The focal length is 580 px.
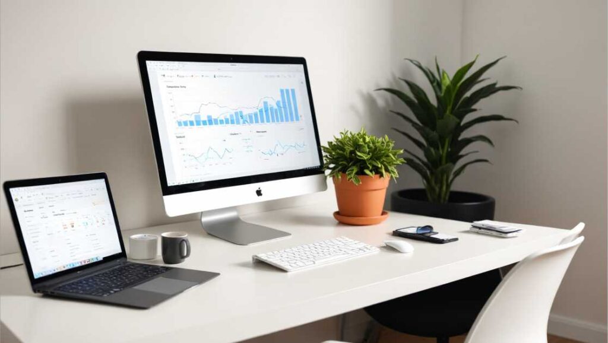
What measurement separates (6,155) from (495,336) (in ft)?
4.17

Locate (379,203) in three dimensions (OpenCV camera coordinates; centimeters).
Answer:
(23, 10, 180)

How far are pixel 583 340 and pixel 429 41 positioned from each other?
1.50 meters

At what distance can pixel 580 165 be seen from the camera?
8.07 ft

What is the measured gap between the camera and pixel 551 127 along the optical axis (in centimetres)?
254

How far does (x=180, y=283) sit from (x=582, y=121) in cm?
197

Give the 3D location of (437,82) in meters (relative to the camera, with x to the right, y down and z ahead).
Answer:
(0.58, -0.39, 2.51)

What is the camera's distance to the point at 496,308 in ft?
3.72

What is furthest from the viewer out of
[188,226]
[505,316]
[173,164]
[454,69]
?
[454,69]

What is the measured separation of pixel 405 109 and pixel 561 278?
1.49m

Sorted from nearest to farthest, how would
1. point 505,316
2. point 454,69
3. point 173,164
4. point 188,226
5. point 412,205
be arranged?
point 505,316, point 173,164, point 188,226, point 412,205, point 454,69

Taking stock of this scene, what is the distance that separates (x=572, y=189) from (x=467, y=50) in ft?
2.78

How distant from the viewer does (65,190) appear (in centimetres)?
123

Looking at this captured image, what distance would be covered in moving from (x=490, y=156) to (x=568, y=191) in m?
0.40

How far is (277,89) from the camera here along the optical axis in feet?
5.88

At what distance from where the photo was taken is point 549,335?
2596 millimetres

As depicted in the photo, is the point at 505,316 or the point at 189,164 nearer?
the point at 505,316

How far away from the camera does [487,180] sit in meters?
2.80

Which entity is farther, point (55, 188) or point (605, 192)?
point (605, 192)

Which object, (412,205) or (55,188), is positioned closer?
(55,188)

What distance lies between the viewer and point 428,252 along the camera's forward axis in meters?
1.44

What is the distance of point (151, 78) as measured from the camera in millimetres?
1492

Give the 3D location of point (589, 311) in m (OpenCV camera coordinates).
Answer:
(1.23, 0.61, 2.48)
